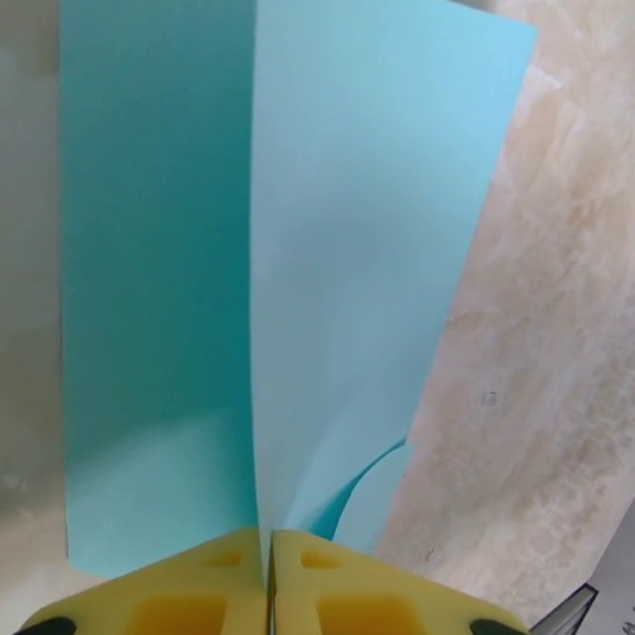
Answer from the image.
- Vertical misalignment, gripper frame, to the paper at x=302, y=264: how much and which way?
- up 1.3 in
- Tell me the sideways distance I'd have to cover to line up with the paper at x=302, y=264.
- right 0.2 in
